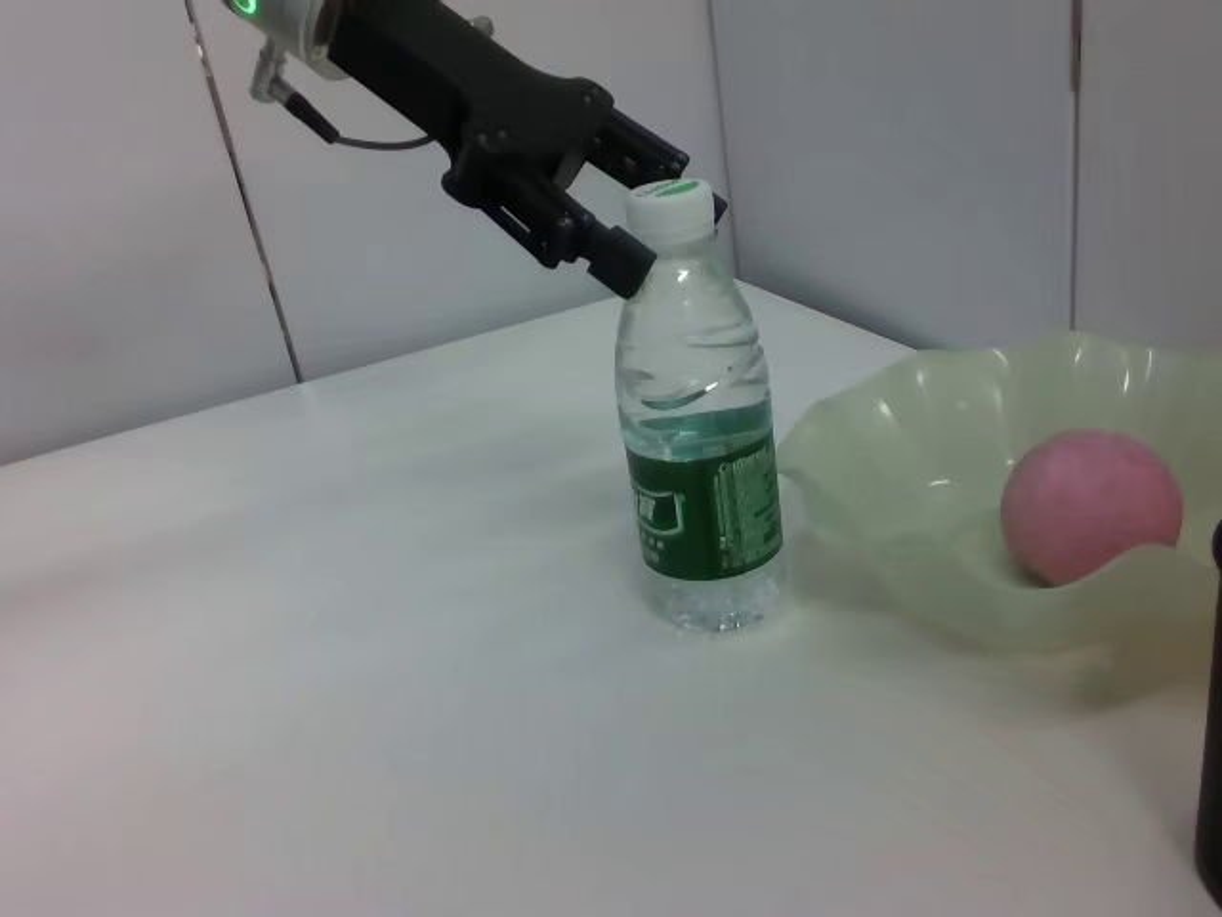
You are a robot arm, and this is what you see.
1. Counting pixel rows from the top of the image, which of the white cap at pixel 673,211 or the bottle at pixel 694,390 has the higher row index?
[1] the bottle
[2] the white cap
[1]
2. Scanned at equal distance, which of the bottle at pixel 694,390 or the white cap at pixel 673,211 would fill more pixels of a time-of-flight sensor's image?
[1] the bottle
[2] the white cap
[1]
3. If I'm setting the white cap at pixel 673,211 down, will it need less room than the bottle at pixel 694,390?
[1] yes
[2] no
[1]
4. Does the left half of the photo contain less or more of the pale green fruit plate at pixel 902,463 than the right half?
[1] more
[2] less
[2]
